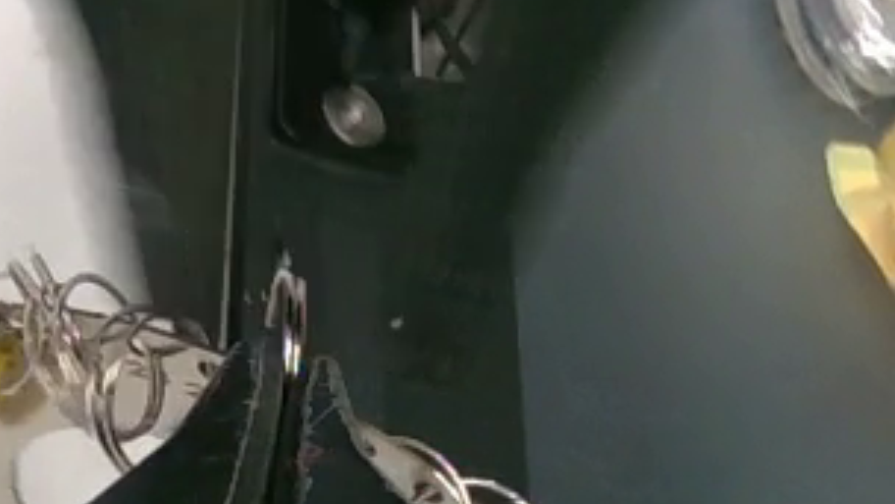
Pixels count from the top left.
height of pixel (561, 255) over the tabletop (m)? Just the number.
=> 0.000
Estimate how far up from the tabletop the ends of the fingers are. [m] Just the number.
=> 0.248
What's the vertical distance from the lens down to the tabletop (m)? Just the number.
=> 0.373
